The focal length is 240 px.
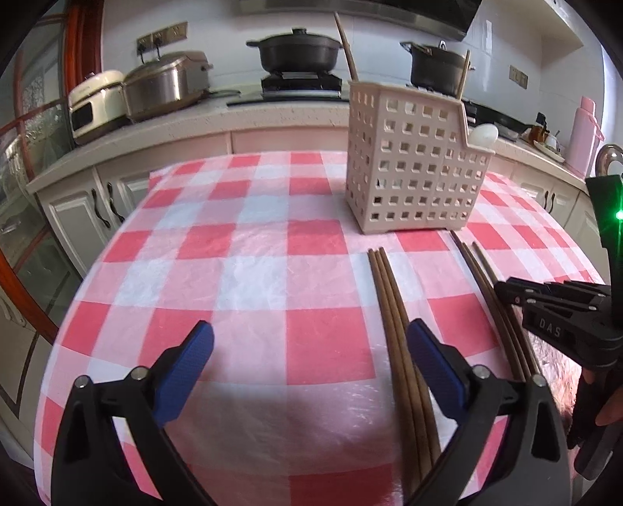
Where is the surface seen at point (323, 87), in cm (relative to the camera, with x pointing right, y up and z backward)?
(3.4, 44.8, -52.5)

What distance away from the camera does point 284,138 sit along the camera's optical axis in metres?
0.42

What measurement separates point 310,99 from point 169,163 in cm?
32.6

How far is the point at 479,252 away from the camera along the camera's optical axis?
0.716 ft

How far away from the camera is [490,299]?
0.17m

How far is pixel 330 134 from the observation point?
0.42m

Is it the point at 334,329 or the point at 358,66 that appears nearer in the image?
the point at 334,329

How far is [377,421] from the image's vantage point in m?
0.11

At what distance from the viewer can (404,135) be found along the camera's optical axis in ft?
0.56

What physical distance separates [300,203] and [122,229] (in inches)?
9.81

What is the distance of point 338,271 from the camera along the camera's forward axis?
203mm

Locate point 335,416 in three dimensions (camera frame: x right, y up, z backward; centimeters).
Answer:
(1.4, -9.2, -11.7)

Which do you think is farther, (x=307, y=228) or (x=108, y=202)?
(x=108, y=202)

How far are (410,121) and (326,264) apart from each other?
14.3 cm

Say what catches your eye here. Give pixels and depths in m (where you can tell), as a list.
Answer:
- beige perforated utensil basket (415, 164): 0.190 m
- kitchen counter (187, 121): 0.356 m
- rice cooker (166, 84): 0.447 m
- pink flask (584, 132)

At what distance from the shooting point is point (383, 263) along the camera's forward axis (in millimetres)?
208

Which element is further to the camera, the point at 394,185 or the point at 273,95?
the point at 273,95

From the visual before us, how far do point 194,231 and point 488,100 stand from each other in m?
1.42
